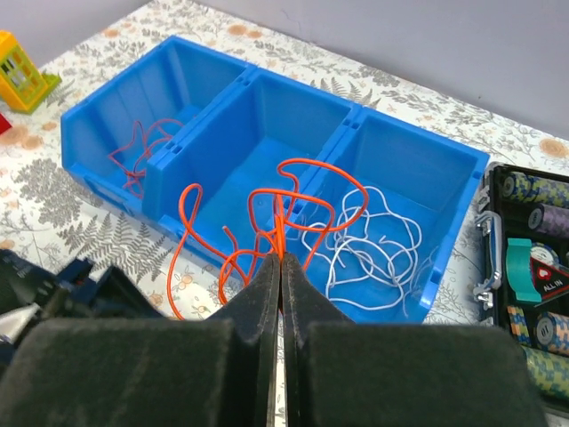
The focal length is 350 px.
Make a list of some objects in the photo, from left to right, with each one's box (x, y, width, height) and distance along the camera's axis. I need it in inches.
1. yellow plastic toy: [0, 30, 61, 84]; 21.9 in
2. blue plastic bin: [61, 36, 194, 181]; 21.1 in
3. blue plastic bin: [142, 69, 219, 185]; 19.2 in
4. blue plastic bin: [287, 109, 202, 214]; 17.1 in
5. white string: [315, 186, 107, 131]; 17.3 in
6. black toolbox: [473, 163, 96, 255]; 17.7 in
7. patterned cylindrical roll: [502, 172, 30, 30]; 17.4 in
8. teal plastic part: [506, 238, 35, 65]; 15.7 in
9. patterned cylindrical roll: [507, 306, 25, 40]; 13.7 in
10. patterned cylindrical roll: [528, 204, 41, 34]; 16.3 in

